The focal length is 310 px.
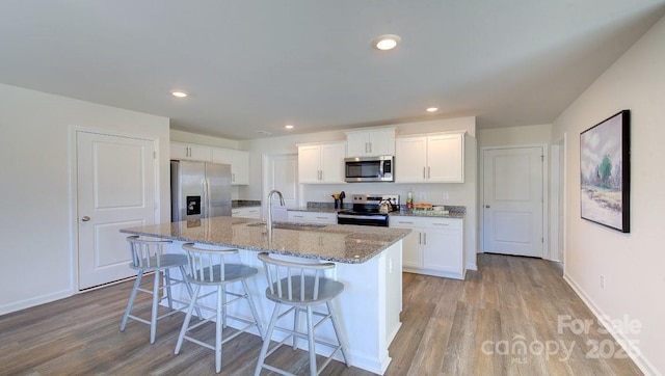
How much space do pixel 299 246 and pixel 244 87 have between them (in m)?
1.81

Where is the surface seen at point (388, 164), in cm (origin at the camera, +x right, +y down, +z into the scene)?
(82, -35, 452)

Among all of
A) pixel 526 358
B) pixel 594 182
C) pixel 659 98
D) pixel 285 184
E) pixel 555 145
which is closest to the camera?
pixel 659 98

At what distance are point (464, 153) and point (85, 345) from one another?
454cm

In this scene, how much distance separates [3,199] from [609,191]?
17.8ft

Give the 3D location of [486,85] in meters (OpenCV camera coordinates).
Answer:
(1.47, -0.98, 2.92)

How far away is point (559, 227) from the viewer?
4746 mm

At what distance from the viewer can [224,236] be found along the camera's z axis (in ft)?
7.88

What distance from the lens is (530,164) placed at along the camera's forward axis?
5.01 m

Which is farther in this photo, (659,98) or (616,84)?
(616,84)

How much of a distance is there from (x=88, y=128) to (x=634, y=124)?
5.11m

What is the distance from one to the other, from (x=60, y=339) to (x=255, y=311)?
162cm

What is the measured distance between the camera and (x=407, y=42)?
2055 mm

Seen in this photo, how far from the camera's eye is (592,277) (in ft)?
9.80

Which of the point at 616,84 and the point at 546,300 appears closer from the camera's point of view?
the point at 616,84

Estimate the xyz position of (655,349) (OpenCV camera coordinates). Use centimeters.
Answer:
(202, 101, 192)

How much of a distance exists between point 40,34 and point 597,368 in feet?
14.1

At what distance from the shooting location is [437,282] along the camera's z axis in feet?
12.8

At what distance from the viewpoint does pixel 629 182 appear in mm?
2195

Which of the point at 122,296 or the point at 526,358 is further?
the point at 122,296

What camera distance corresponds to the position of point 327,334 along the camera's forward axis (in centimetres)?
224

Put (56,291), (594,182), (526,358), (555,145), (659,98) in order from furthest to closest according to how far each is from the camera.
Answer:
(555,145) > (56,291) > (594,182) > (526,358) > (659,98)

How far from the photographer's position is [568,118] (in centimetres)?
377
